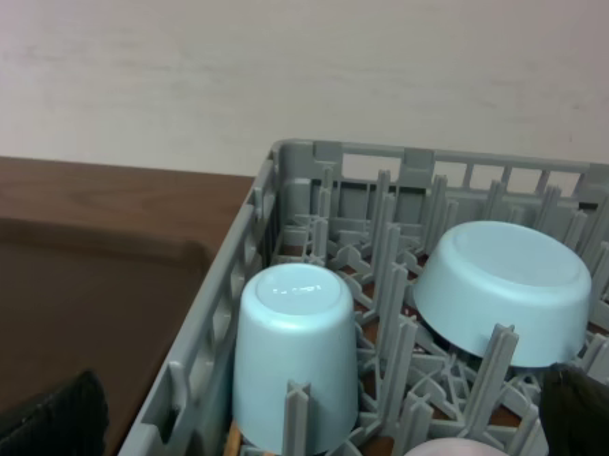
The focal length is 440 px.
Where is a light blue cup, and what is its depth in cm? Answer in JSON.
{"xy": [296, 332], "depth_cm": 20.7}
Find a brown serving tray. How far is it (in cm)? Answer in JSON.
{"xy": [23, 302], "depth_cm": 36.4}
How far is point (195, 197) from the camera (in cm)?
56.0
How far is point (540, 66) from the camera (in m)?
0.525
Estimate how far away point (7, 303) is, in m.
0.361
